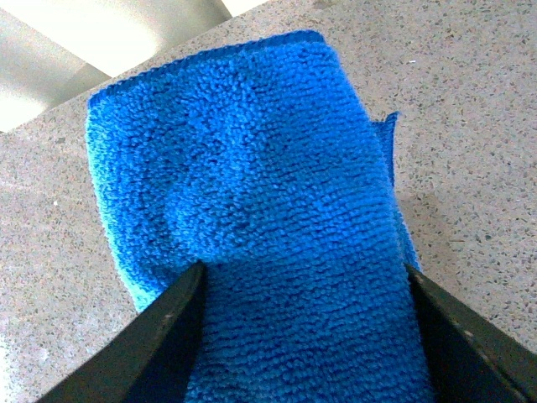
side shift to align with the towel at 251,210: 1.4 cm left
